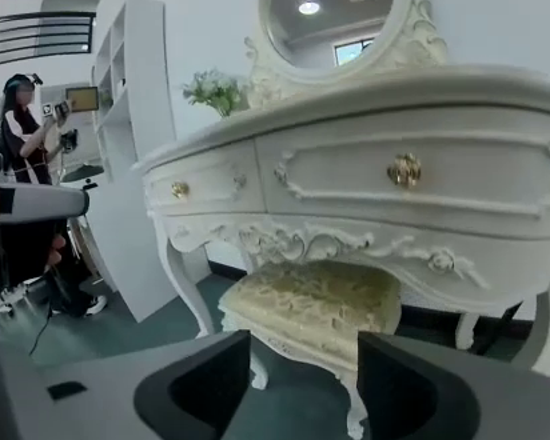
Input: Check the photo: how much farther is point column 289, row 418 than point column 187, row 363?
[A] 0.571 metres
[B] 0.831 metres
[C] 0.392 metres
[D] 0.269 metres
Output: [C]
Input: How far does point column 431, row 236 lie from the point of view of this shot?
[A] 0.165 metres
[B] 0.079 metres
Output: [A]
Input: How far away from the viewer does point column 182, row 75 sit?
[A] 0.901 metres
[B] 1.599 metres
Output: [A]
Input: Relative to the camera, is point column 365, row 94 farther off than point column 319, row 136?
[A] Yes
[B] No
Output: [B]
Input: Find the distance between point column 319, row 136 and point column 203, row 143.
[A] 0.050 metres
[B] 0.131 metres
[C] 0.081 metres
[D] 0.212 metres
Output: [D]
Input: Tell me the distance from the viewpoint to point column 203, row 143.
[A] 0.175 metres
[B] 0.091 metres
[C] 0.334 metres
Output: [C]
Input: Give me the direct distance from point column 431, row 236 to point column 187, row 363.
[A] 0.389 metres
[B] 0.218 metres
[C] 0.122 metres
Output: [B]
